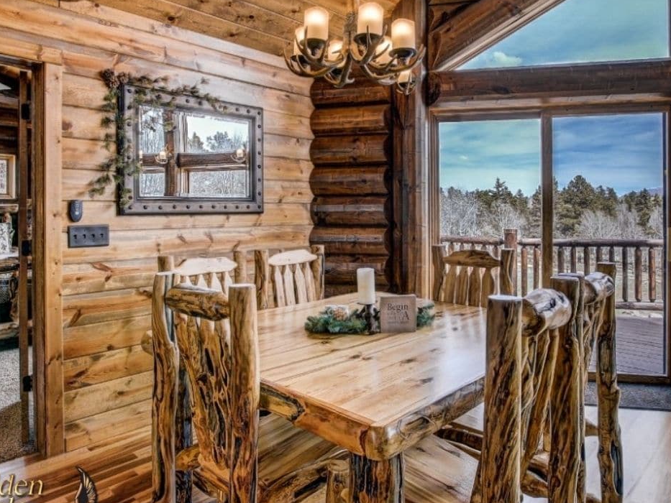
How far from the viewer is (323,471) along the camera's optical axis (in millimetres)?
1513

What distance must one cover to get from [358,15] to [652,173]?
2905 millimetres

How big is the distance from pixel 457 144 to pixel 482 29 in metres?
0.90

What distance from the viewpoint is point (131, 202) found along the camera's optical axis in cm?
294

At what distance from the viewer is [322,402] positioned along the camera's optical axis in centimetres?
131

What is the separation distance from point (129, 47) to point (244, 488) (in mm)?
2678

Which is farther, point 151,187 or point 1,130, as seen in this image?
point 1,130

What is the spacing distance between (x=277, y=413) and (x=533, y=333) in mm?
754

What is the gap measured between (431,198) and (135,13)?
2486mm

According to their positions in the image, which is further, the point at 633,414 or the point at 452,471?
the point at 633,414

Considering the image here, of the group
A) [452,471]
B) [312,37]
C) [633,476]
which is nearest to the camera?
[452,471]

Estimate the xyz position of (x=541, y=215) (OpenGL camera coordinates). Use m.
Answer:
(1.67, 0.29, -3.77)

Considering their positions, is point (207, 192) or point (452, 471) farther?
point (207, 192)

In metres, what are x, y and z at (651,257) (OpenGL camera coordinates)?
(2.51, -0.05, -3.69)

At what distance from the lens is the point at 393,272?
3907 millimetres

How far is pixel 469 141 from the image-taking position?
3886 millimetres

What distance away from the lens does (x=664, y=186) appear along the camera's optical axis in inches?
141

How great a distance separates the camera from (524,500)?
224 cm

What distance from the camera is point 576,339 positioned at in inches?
53.3

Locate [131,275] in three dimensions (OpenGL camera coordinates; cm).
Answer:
(-127, -15, -299)

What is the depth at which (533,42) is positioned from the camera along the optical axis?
367 cm

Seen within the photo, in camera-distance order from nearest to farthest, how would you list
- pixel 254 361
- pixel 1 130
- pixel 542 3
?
pixel 254 361, pixel 542 3, pixel 1 130

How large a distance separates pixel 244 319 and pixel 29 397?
2.36 m
